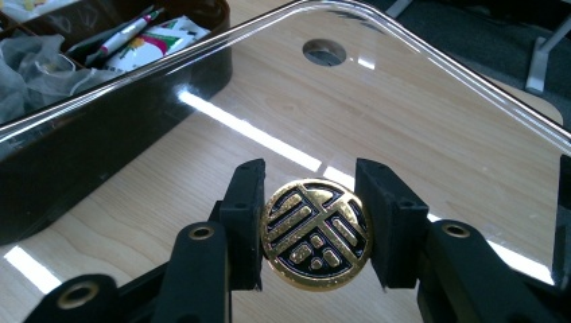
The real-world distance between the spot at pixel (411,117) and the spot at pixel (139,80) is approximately 9.4 in.
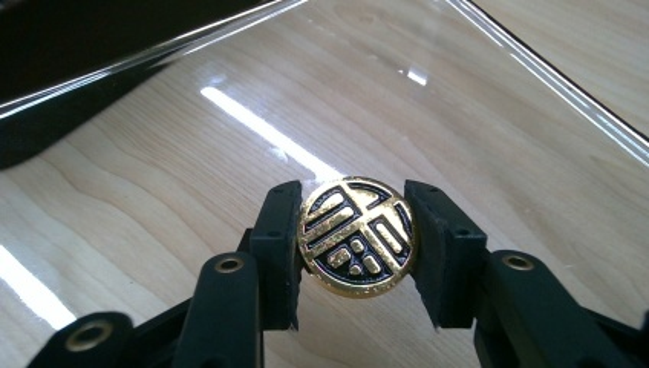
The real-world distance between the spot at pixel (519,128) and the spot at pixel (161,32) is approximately 8.2 in.
